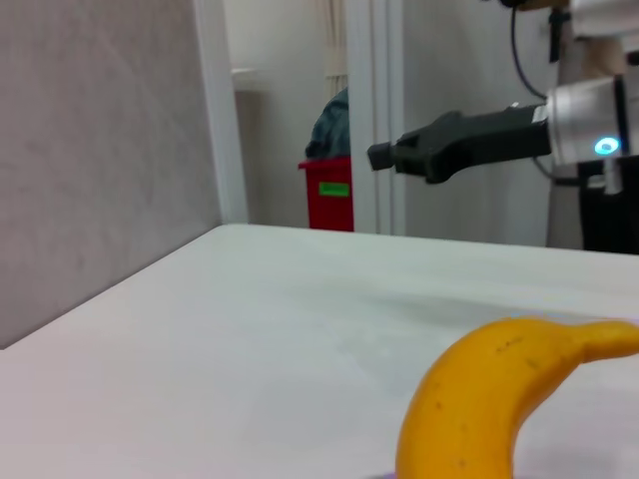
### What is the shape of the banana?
The banana is curved and narrows to a stem at one end.

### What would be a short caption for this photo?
Fruit on a table near a robot arm

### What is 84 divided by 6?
84 divided by 6 is 14.

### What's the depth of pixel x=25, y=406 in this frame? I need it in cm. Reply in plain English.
Estimated at 48.7cm.

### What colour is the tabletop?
The tabletop is white.

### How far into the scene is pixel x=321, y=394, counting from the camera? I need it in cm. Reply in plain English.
47.2cm, roughly.

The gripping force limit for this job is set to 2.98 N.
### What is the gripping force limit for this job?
The gripping force limit is 2.98 N.

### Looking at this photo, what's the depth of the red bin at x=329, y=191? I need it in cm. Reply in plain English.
About 171.3cm from the camera.

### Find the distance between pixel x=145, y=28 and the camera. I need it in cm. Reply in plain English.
Roughly 76.1cm.

